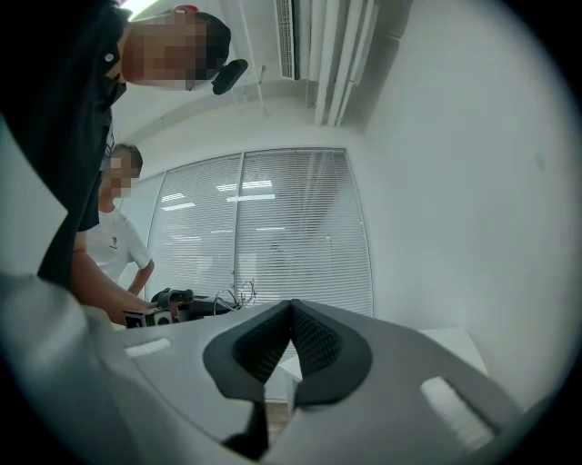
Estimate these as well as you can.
**Question:** What depth does the camera see the spot at pixel [396, 242] at?
[A] 0.564 m
[B] 0.896 m
**Answer:** [B]

**Question:** Does the spot at pixel [372, 181] or the spot at pixel [346, 121] sit farther from the camera?
[A] the spot at pixel [346, 121]
[B] the spot at pixel [372, 181]
**Answer:** [A]

**Question:** the depth at the spot at pixel [202, 207]?
[A] 2.455 m
[B] 1.124 m
**Answer:** [B]

